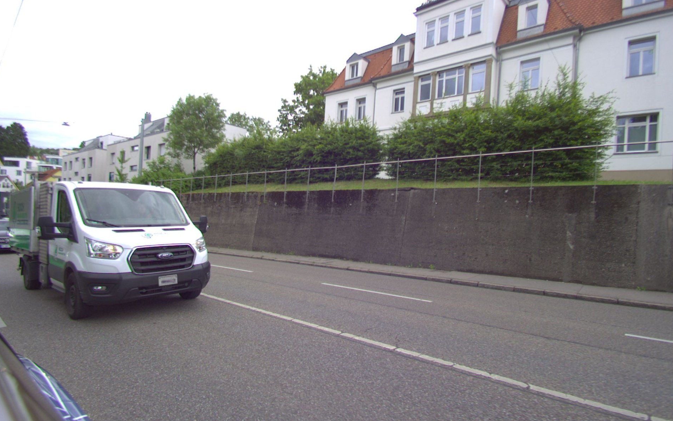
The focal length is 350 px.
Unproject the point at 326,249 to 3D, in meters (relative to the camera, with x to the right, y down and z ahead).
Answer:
(-0.41, 1.62, 15.01)

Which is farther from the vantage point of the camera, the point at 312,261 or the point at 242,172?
the point at 242,172

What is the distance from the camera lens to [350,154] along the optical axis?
1784 centimetres

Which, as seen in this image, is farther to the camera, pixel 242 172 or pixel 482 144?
pixel 242 172

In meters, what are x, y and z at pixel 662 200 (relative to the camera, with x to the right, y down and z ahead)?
(7.75, -0.24, 8.52)

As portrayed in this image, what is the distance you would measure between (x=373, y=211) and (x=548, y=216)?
19.3ft

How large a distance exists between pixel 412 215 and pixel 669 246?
6679 mm

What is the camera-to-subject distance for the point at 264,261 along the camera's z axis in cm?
1505

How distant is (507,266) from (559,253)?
1370mm

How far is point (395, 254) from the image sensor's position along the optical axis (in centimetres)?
1285

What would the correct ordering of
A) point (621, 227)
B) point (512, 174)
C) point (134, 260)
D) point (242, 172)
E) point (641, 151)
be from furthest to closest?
point (242, 172) → point (641, 151) → point (512, 174) → point (621, 227) → point (134, 260)

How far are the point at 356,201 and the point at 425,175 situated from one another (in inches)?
137

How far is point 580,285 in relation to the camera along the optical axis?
913 cm

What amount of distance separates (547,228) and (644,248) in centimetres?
206

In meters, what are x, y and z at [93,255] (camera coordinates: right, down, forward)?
(-3.91, 0.71, 5.65)

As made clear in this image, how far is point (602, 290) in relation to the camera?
8.54 meters

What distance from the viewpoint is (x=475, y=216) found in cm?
1126

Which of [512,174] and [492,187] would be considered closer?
[492,187]

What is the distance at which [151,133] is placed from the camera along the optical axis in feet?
135

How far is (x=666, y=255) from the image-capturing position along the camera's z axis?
8313 mm

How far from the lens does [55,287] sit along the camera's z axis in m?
7.76

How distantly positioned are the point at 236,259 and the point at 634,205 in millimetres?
13754

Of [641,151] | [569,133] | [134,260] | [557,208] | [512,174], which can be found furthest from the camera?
[641,151]
